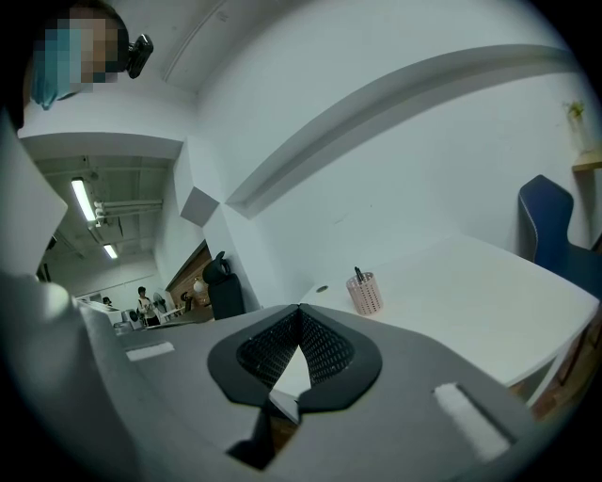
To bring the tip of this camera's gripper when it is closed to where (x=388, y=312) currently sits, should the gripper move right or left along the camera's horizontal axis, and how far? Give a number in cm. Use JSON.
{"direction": "right", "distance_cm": 23.9}

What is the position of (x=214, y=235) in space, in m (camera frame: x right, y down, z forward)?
(-0.649, -0.002, 0.958)

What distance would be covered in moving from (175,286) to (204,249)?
2.665 meters

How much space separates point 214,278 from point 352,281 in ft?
2.636

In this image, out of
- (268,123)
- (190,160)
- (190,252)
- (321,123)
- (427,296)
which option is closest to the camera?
(427,296)

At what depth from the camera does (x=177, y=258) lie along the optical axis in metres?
1.860

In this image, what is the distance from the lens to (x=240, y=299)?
65.6 cm

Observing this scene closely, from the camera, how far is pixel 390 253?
59.6 centimetres

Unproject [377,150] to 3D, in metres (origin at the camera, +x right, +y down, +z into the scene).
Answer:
(0.346, -0.395, 0.551)

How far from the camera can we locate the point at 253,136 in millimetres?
676

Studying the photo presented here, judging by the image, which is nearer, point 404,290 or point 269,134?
point 404,290

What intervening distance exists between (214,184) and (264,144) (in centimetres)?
49.2

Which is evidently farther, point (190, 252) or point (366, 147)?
point (190, 252)

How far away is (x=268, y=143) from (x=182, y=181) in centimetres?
77.9

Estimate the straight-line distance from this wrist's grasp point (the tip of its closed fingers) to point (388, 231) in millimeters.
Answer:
630

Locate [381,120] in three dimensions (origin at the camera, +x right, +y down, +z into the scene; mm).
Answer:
(374, -549, 508)

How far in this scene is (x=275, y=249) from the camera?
0.931 metres

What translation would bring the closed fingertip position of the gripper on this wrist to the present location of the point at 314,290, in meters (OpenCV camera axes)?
(0.073, 0.238, 0.624)

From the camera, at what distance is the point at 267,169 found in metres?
0.757

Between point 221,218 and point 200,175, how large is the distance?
34.2 centimetres

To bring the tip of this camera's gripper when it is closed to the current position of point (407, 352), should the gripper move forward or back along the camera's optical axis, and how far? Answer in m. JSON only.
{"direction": "back", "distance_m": 0.062}

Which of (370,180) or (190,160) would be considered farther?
(190,160)

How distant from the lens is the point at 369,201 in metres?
0.613

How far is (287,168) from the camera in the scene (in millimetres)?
792

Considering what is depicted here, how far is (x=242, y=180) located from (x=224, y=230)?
35.4 cm

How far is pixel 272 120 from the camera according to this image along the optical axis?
1.980ft

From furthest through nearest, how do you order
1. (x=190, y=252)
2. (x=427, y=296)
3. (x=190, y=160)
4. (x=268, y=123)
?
(x=190, y=252), (x=190, y=160), (x=268, y=123), (x=427, y=296)
